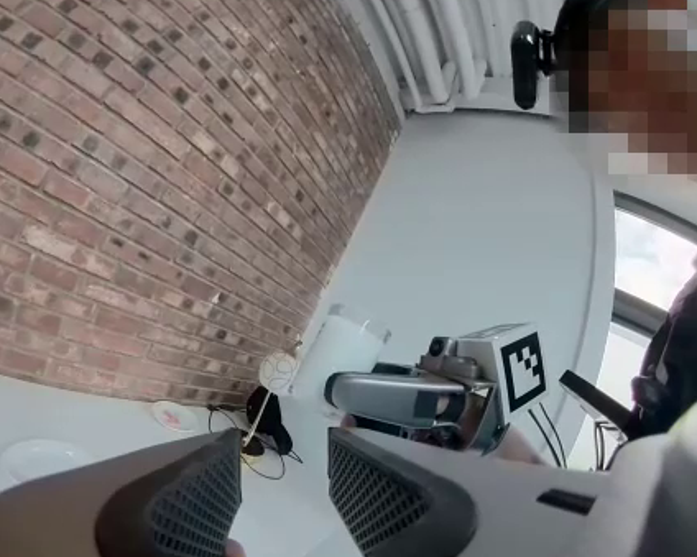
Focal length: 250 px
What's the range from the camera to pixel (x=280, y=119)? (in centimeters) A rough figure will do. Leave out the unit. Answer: 76
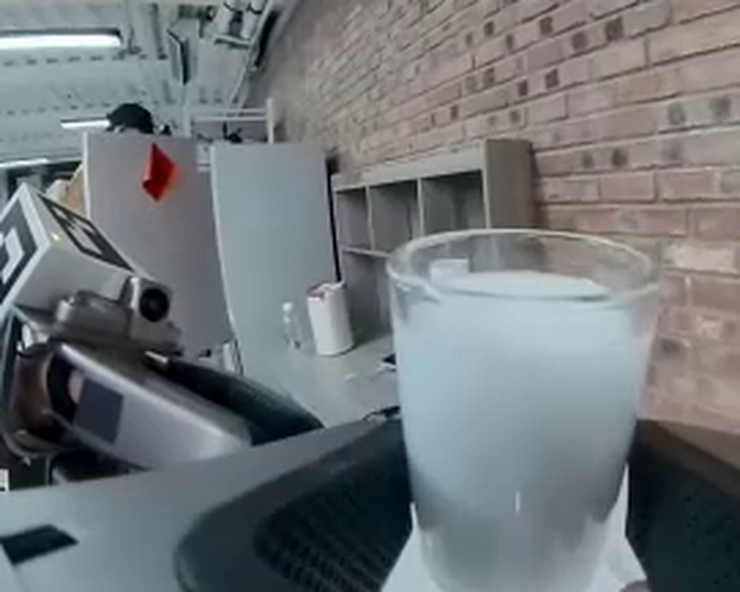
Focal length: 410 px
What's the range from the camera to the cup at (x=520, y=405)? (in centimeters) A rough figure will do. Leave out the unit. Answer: 7
